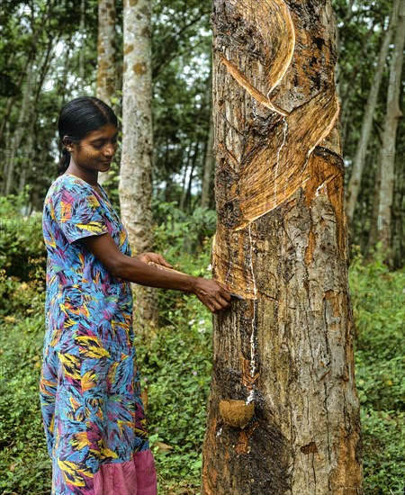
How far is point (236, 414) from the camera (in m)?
2.146
